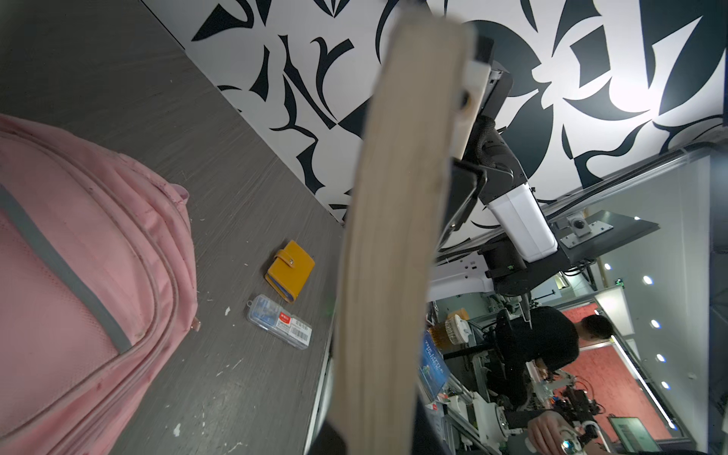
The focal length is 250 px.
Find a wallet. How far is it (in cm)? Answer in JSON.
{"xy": [286, 275], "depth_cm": 49.1}
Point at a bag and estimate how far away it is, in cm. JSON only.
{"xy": [99, 280], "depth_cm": 23.3}
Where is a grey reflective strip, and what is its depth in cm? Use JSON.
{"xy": [120, 343], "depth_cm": 23.3}
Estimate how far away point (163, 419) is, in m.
0.285
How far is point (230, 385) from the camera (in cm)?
35.2
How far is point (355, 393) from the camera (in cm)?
6.5
